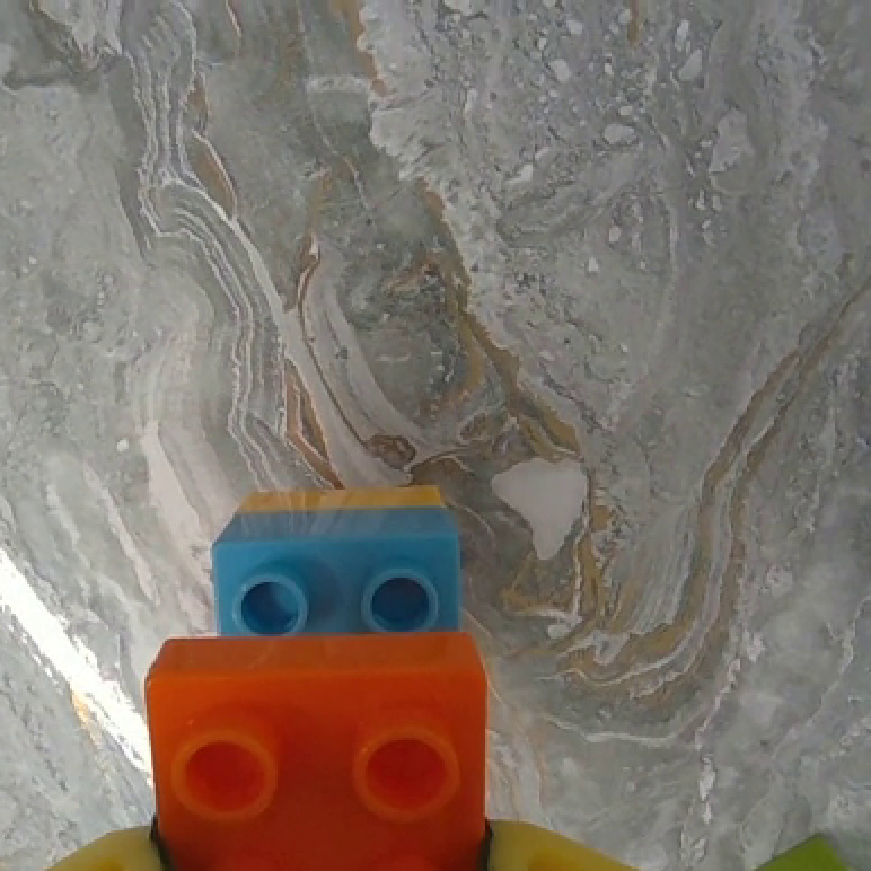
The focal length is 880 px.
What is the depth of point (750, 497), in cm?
18.3
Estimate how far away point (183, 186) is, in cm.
17.3
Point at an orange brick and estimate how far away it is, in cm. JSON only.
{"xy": [317, 757], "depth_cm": 8.3}
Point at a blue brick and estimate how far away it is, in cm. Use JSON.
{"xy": [366, 569], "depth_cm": 10.5}
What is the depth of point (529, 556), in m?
0.19
